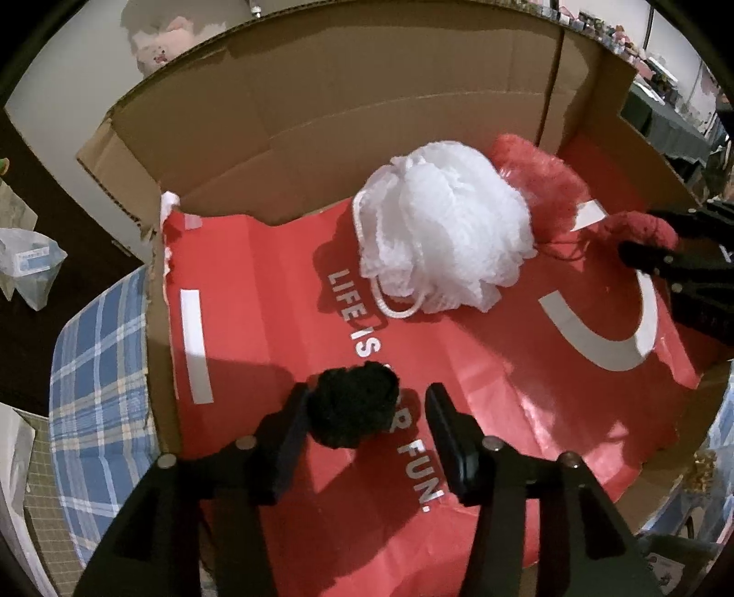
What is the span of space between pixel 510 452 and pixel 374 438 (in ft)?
0.241

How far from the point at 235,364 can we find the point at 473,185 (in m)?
0.135

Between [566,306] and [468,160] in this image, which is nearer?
[468,160]

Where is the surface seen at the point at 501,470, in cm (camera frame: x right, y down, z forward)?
(3.8, 4.4, 6.6)

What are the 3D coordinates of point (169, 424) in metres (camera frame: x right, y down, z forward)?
(-0.073, 0.039, 0.079)

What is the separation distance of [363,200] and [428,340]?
0.078 metres

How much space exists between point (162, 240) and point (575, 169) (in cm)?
32.9

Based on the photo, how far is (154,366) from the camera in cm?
8.5

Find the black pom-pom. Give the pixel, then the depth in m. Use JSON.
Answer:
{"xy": [353, 404], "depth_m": 0.115}

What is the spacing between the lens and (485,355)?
0.456 feet

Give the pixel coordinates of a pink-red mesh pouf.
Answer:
[542,184]

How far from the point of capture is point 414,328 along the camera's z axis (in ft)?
0.488

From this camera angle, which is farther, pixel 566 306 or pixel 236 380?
pixel 566 306

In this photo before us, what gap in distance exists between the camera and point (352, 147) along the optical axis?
149 mm

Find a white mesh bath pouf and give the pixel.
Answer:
(441, 230)

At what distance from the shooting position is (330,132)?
0.134 metres

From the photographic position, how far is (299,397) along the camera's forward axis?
109mm

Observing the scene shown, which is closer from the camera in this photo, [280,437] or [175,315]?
[280,437]

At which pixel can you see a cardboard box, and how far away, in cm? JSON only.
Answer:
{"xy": [321, 115], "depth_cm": 12.2}

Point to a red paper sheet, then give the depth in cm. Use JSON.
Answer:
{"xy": [285, 285], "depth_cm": 16.3}

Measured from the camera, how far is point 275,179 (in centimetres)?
14.9

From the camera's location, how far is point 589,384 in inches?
4.88
